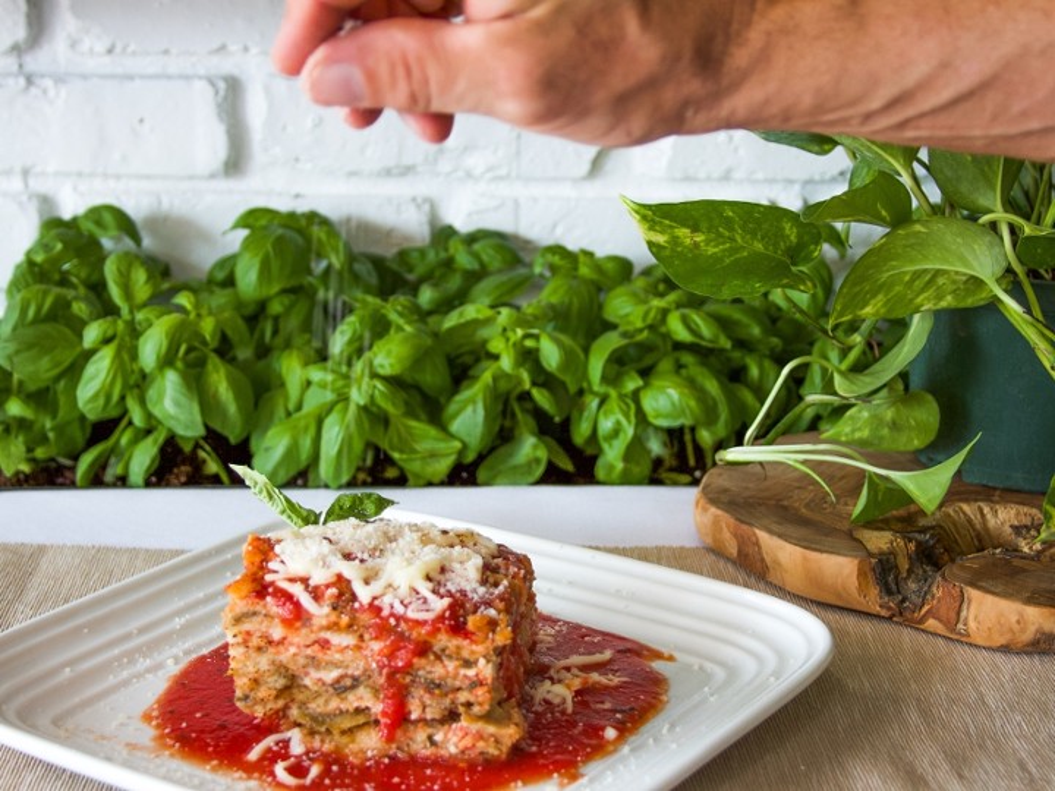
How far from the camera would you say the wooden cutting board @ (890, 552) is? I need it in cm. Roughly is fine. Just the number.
95

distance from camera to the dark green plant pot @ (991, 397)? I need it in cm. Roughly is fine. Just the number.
99

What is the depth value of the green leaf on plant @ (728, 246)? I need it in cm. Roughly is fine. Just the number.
92

